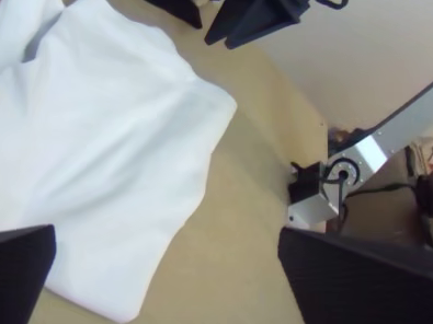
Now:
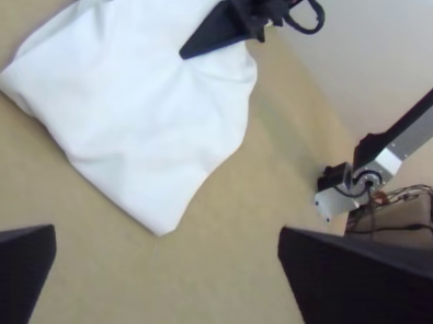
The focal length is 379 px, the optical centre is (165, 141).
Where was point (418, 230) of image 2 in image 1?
[396, 190]
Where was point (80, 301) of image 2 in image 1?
out of view
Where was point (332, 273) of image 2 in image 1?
on the gripper
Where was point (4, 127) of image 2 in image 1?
out of view
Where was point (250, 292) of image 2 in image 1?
out of view
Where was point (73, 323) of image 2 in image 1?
out of view
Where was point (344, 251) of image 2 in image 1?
on the gripper
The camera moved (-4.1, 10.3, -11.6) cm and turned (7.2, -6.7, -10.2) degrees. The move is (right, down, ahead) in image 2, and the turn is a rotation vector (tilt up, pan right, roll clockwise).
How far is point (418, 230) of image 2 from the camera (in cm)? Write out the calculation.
Same point in image 1: (396, 190)
Lens distortion: too large to triangulate
Estimated depth ≈ 91.1 cm
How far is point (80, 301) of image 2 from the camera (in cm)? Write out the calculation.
Same point in image 1: out of view, so can't triangulate
Estimated depth ≈ 29.2 cm
